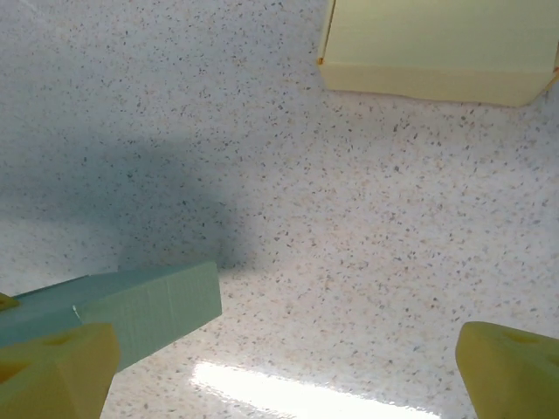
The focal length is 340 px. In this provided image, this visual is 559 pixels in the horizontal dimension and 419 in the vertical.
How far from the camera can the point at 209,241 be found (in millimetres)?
308

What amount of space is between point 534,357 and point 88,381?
100 millimetres

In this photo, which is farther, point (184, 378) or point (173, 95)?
point (173, 95)

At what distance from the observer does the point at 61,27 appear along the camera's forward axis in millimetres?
393

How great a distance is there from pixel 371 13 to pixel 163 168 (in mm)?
222

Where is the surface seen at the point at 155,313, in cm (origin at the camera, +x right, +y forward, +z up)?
(-7.0, 19.1, -5.6)

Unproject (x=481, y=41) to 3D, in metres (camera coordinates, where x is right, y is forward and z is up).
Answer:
(0.125, 0.210, 0.107)

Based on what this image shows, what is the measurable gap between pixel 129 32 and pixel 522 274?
0.42 m

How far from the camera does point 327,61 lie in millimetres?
241

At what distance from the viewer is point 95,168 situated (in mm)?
359

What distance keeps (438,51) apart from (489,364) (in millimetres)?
203

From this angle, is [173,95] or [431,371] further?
[173,95]

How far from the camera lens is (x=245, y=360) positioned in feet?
0.94

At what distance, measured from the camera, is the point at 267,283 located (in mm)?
287

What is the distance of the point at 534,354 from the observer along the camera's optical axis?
0.230ft

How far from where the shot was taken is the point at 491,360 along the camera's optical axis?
0.260ft

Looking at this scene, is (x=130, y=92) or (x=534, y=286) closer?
(x=534, y=286)
